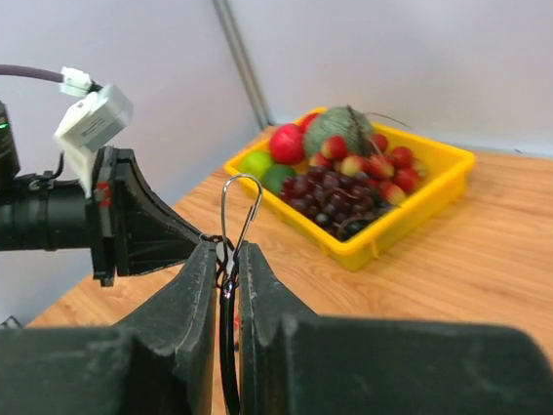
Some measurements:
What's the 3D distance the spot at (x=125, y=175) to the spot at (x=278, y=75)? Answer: approx. 28.4 inches
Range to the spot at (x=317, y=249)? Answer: approx. 25.7 inches
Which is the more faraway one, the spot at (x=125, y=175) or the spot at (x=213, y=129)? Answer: the spot at (x=213, y=129)
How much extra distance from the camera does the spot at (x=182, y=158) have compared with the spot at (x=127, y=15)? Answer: approx. 6.1 inches
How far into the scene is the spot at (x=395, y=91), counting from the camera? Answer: approx. 30.9 inches
